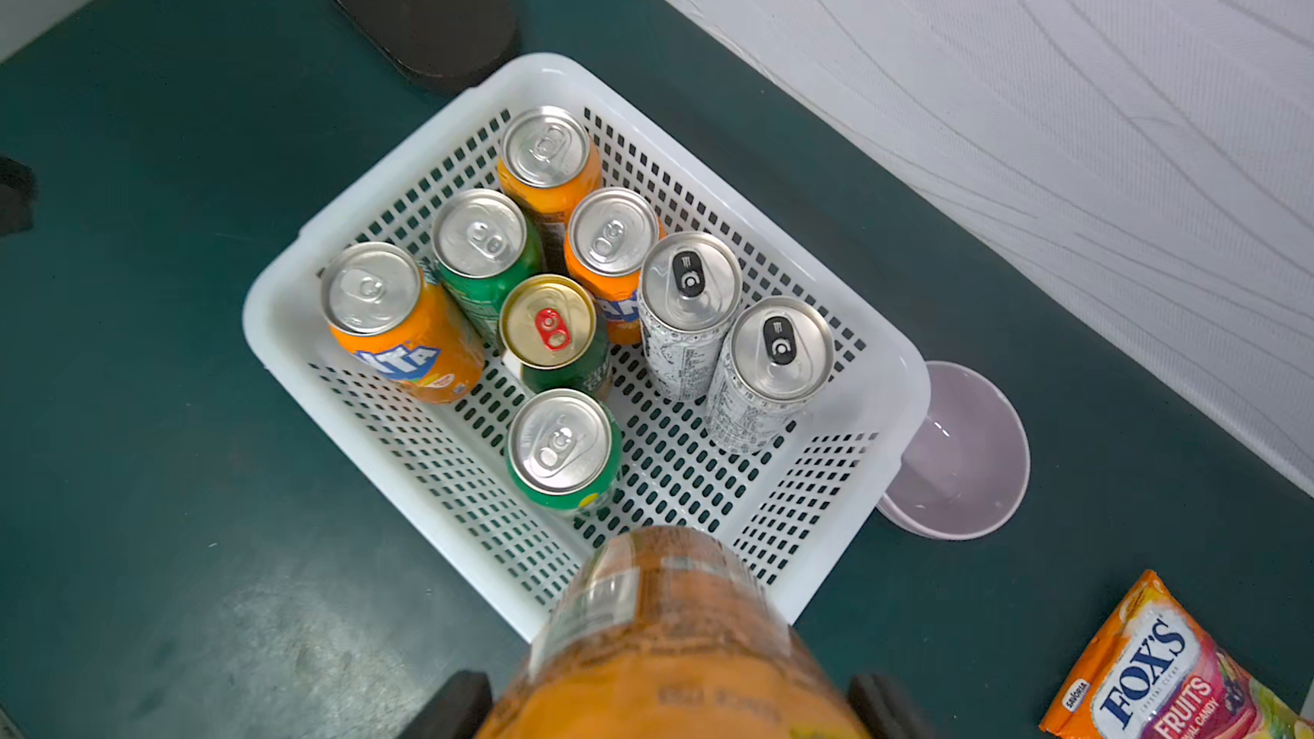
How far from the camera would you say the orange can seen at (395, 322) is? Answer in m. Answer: 0.285 metres
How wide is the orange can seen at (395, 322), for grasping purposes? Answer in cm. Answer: 6.0 centimetres
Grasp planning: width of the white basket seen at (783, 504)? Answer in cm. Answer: 35.8 centimetres
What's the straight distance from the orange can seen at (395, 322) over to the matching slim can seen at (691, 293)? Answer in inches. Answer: 6.5 inches
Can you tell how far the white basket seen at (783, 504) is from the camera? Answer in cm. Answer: 36.0 centimetres
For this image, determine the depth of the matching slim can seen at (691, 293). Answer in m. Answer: 0.269 metres
